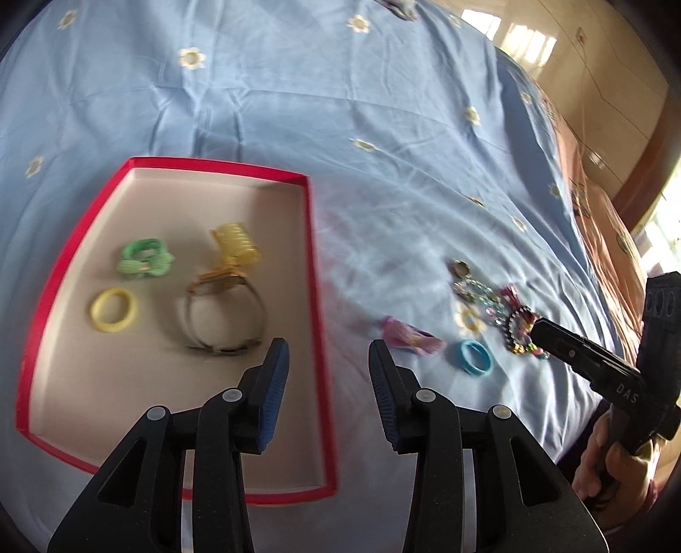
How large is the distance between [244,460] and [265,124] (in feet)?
1.350

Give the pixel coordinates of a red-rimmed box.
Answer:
(313, 263)

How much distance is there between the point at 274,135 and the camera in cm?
33.0

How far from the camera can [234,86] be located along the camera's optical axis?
315 millimetres

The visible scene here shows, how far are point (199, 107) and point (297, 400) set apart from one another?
416mm

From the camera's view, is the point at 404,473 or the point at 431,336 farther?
the point at 431,336

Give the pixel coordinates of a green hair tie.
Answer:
(145,258)

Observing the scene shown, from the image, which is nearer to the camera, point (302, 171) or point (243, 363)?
point (243, 363)

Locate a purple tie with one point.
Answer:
(410, 338)

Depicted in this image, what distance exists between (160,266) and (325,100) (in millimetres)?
390

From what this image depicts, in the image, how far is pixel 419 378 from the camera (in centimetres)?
18.2

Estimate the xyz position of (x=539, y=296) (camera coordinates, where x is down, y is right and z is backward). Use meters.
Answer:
(0.024, 0.305, -0.290)

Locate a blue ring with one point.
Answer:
[475,356]

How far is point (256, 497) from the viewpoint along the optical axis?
0.101 metres

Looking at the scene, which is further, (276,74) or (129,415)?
(276,74)

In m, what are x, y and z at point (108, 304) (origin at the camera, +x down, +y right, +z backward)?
(0.018, -0.166, -0.147)

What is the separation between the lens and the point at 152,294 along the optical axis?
166mm

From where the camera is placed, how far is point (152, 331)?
5.96 inches

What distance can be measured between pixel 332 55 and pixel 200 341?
499 mm

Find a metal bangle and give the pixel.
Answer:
(226, 317)

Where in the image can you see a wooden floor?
[596, 84]

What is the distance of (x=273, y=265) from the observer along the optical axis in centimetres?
21.5

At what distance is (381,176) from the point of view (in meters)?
0.334
